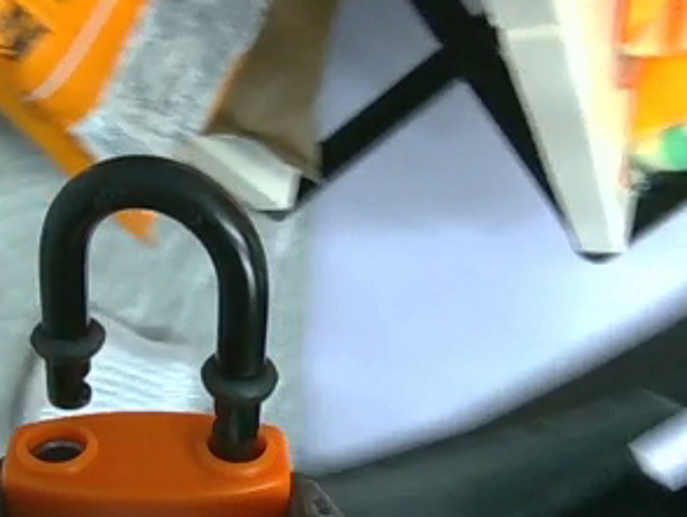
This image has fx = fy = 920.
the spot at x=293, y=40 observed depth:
49cm
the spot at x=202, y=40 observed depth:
41cm
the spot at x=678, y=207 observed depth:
54cm
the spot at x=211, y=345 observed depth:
59cm
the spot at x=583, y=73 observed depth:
33cm
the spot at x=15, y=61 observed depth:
33cm
